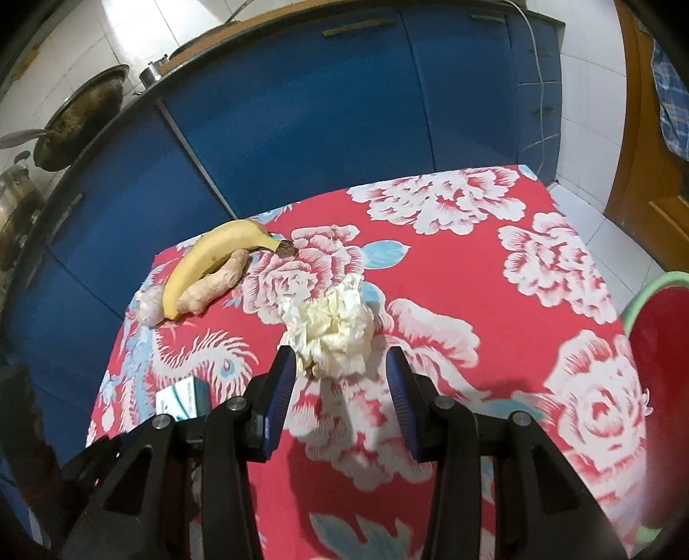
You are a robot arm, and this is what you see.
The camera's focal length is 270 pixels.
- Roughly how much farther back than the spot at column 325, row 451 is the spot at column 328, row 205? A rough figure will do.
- Something like 6in.
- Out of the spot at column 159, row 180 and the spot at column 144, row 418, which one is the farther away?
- Looks like the spot at column 159, row 180.
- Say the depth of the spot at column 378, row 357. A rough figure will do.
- About 6in from the camera.
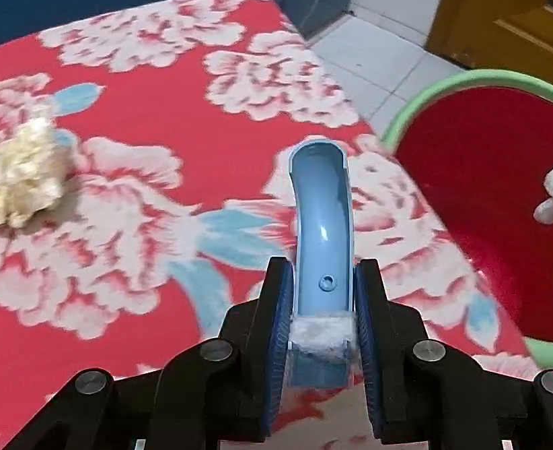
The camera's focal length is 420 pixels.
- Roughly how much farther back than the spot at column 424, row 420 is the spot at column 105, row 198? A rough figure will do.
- Something like 6in.
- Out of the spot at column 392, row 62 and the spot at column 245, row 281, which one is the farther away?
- Looks like the spot at column 392, row 62.
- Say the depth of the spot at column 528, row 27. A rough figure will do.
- About 36in from the camera.
